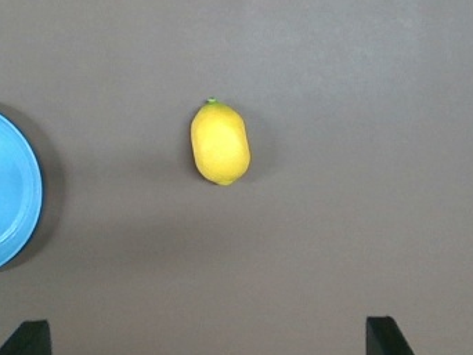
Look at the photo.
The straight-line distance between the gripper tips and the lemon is 379 millimeters.
